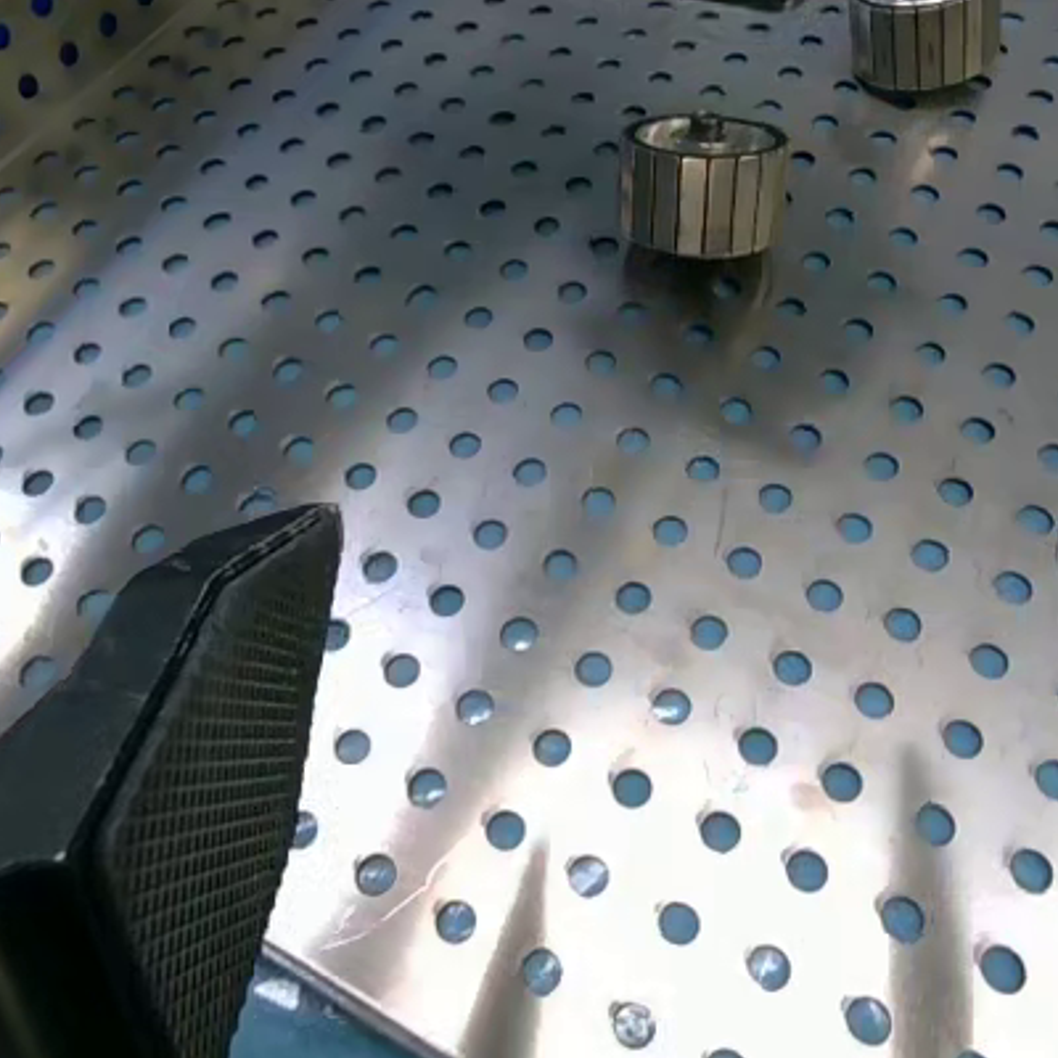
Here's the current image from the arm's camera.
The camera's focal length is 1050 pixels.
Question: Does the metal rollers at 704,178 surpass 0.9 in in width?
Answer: yes

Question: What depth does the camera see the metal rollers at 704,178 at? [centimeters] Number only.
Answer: 21.1

